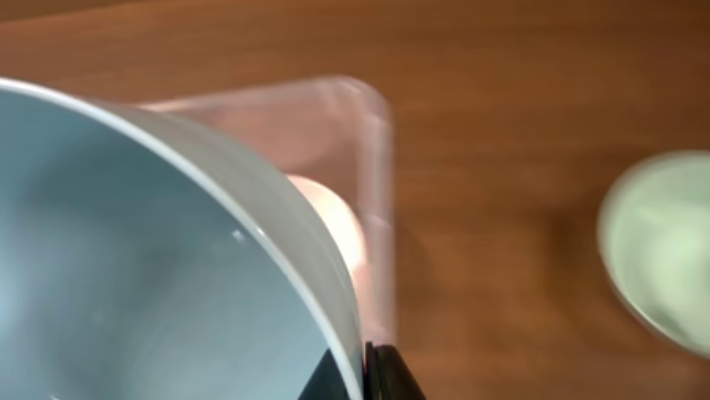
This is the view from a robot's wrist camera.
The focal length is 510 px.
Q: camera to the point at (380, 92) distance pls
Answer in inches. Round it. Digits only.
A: 17
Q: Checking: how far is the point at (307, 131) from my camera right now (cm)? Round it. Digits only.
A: 31
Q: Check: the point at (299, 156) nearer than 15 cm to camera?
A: No
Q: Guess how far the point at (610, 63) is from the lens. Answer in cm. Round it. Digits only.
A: 40
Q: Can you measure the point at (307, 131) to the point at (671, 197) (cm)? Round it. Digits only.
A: 25
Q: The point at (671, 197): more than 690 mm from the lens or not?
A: No
